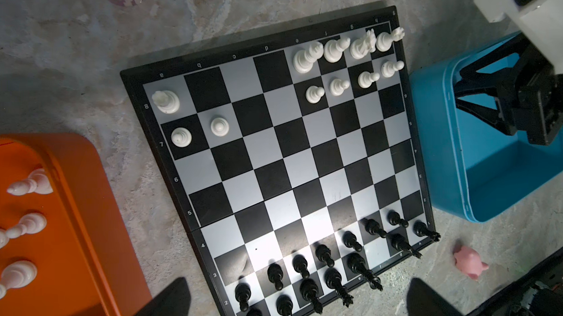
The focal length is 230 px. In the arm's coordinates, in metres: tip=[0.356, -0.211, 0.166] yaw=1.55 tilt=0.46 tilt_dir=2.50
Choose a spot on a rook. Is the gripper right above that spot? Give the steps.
Rook: pixel (166, 101)
Going straight down, the gripper lands at: (256, 199)
Gap right in the image ≈ -0.069 m
Gap up in the image ≈ 0.084 m
Image right, in the arm's axes = (cos(yaw), sin(yaw)) = (cos(1.55), sin(1.55)) = (0.021, 1.000)
Image up, in the arm's axes = (-sin(yaw), cos(yaw)) = (-1.000, 0.021)
Move = gap right * image right + gap up * image up = -0.069 * (0.021, 1.000) + 0.084 * (-1.000, 0.021) = (-0.085, -0.067) m
New position = tip + move = (0.356, -0.211) + (-0.085, -0.067) = (0.271, -0.278) m
Length of the move = sqrt((-0.085)^2 + (-0.067)^2) = 0.108 m
Lined up (within 0.02 m)? 0.108 >= 0.02, so no
